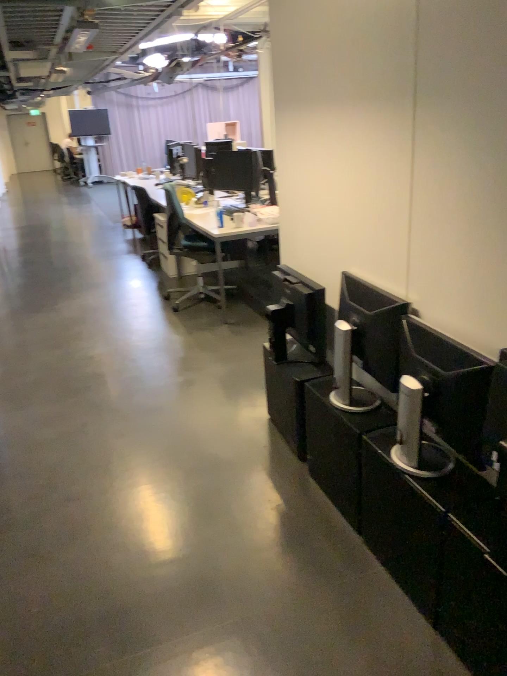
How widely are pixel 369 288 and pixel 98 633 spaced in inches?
61.5

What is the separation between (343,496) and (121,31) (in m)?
3.42

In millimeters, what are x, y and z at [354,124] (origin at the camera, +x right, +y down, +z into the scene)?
(379, -772, 2102)

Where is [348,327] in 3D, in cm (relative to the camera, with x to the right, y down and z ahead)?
(36, -1, 211)

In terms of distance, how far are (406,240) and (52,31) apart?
267 cm

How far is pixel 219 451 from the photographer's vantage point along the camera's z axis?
281cm

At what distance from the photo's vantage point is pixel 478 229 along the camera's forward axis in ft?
5.21

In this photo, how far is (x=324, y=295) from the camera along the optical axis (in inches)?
101

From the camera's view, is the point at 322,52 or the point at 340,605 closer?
the point at 340,605

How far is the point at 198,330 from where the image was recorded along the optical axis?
173 inches

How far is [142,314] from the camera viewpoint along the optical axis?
4.82 m

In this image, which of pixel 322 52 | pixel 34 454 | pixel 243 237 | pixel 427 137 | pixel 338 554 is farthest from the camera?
pixel 243 237

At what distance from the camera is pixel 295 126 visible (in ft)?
8.36

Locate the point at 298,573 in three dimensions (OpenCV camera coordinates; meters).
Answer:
(0.17, 0.87, 2.03)

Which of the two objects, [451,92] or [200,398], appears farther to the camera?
[200,398]

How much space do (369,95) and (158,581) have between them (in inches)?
74.1

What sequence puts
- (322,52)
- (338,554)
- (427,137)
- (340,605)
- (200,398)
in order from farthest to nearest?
1. (200,398)
2. (322,52)
3. (338,554)
4. (340,605)
5. (427,137)

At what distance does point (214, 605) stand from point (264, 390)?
1513 millimetres

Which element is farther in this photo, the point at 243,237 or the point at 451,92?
the point at 243,237

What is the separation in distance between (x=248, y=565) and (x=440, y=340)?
1084 millimetres

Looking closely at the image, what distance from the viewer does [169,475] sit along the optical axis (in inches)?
104

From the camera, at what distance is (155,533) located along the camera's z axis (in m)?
2.27

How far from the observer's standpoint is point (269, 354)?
2678 mm
